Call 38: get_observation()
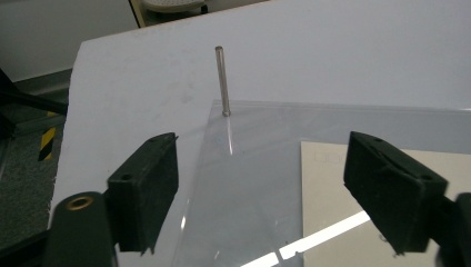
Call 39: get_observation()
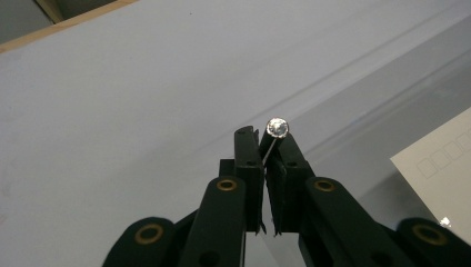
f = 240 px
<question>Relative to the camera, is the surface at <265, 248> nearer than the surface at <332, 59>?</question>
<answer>Yes</answer>
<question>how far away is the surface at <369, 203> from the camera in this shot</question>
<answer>Maybe 16.6 centimeters.</answer>
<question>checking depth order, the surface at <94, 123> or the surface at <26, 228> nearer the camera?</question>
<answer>That's the surface at <26, 228>.</answer>
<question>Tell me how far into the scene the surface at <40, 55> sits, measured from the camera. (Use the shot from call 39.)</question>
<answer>That's 24.9 centimeters.</answer>
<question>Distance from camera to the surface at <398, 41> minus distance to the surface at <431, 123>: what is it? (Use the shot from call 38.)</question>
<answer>The surface at <398, 41> is 8.7 centimeters farther back.</answer>
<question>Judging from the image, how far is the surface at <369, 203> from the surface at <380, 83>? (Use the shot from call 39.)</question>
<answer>I get 11.0 centimeters.</answer>
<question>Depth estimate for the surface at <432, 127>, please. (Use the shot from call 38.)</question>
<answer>Around 20.8 centimeters.</answer>
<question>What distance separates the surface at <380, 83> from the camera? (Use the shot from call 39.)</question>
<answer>The depth is 21.4 centimeters.</answer>
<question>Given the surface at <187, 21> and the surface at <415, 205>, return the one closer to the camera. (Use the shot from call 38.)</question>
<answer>The surface at <415, 205> is the nearer one.</answer>
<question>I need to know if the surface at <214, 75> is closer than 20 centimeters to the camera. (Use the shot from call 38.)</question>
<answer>No</answer>
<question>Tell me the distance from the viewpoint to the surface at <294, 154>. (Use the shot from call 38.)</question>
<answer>The surface at <294, 154> sits about 19.8 centimeters away.</answer>
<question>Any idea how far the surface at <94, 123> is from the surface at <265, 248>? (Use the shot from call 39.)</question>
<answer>Around 17.1 centimeters.</answer>
